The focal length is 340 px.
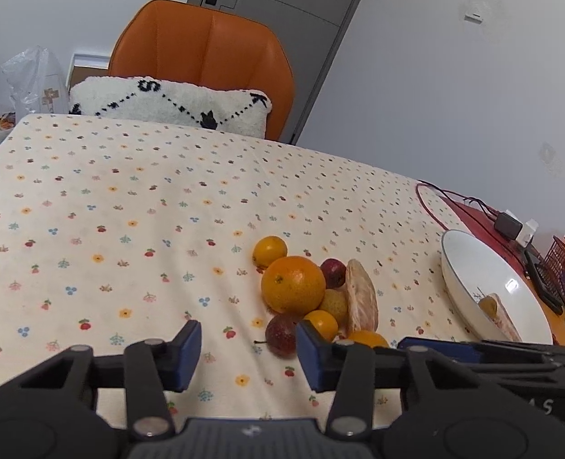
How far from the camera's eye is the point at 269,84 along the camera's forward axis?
815 mm

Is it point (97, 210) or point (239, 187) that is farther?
point (239, 187)

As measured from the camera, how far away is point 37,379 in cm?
6.5

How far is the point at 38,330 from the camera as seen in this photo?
0.143m

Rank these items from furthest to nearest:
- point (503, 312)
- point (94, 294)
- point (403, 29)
point (403, 29), point (503, 312), point (94, 294)

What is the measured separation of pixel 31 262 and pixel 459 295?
366mm

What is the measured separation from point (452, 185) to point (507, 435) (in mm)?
1229

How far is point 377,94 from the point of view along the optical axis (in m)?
1.472

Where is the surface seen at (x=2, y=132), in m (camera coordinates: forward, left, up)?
(1.114, 1.279, 0.483)

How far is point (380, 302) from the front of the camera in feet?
0.937

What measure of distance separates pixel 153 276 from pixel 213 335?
0.187ft

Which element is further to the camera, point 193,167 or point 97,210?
point 193,167

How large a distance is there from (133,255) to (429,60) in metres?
1.422

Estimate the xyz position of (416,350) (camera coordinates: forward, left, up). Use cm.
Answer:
(9.5, -4.3, -3.7)

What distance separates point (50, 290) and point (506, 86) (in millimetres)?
1292

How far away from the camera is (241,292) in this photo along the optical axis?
23.1 centimetres

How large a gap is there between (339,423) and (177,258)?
193mm

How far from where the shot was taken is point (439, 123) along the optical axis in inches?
46.11

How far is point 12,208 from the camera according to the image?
0.197 meters

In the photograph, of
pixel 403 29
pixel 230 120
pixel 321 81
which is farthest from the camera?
pixel 321 81

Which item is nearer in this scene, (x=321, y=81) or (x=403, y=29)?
(x=403, y=29)

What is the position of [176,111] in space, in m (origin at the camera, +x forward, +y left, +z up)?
(0.656, 0.217, 0.252)

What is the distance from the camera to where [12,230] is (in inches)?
7.18
